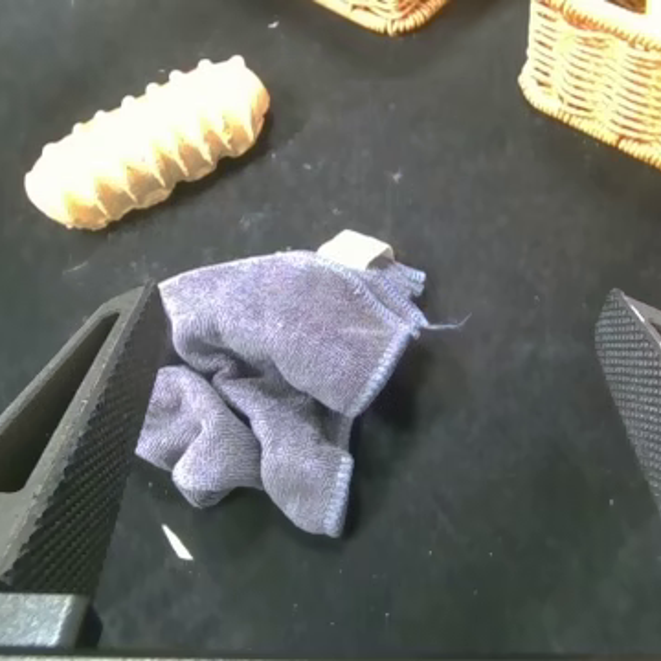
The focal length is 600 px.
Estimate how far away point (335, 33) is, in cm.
36.9
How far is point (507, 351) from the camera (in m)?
0.258
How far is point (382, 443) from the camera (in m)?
0.256
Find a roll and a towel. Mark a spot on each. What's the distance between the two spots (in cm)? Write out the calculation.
Roll: at (149, 142), depth: about 32.4 cm
Towel: at (276, 397), depth: about 24.4 cm
Gap across the image: about 15.2 cm
Depth gap = 32.4 - 24.4 = 8.0 cm
Total distance = sqrt(gap across the image^2 + depth gap^2) = sqrt(15.2^2 + 8.0^2) = 17.2 cm
